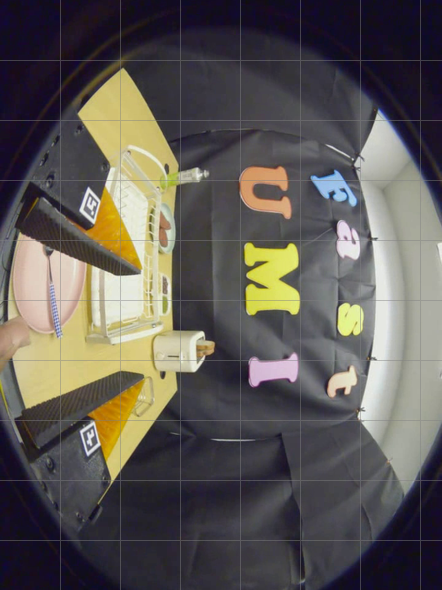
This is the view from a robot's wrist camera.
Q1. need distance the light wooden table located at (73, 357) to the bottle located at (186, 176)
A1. ~70.9 cm

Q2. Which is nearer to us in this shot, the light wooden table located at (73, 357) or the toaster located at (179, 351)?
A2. The light wooden table

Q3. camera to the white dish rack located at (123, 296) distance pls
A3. ~42.8 cm

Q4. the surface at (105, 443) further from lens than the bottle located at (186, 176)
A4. No

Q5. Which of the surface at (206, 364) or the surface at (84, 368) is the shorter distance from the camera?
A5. The surface at (84, 368)

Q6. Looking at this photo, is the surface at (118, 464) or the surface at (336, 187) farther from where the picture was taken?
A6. The surface at (336, 187)

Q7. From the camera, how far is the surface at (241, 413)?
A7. ~94.0 cm

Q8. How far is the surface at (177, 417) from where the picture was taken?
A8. ~94.5 cm

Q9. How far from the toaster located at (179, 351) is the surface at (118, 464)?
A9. ~41.2 cm

